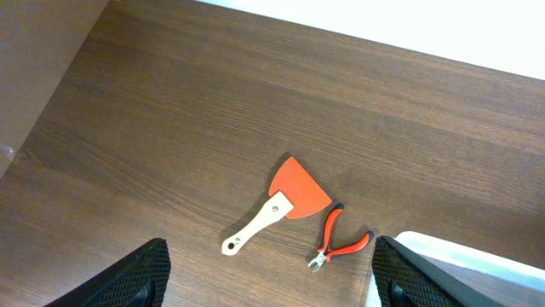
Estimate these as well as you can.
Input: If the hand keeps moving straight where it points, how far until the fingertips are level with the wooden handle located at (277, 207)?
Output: Roughly 289 millimeters.
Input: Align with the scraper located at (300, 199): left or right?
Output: Right.
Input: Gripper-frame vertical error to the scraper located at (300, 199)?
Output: 189 millimeters down.
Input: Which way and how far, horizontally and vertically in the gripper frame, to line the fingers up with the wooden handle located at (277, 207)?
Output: 5 millimeters right / 199 millimeters down.
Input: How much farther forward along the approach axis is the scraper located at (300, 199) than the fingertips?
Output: Roughly 299 millimeters.
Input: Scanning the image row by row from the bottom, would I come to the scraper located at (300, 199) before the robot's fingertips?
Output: No.
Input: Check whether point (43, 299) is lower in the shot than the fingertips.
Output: Yes.
